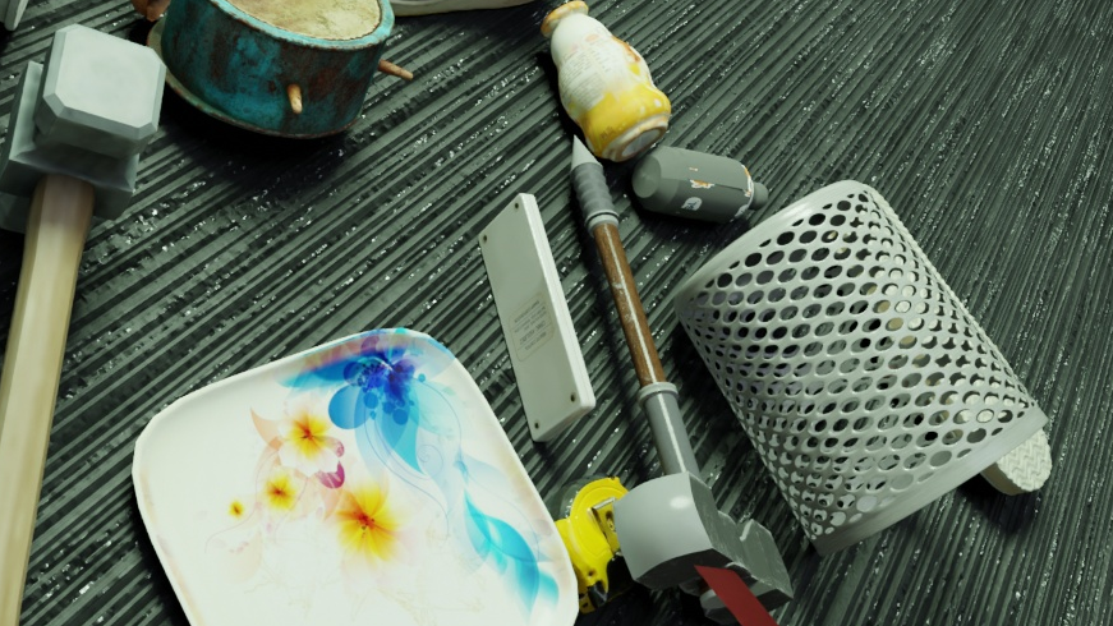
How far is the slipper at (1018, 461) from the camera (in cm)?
88.2
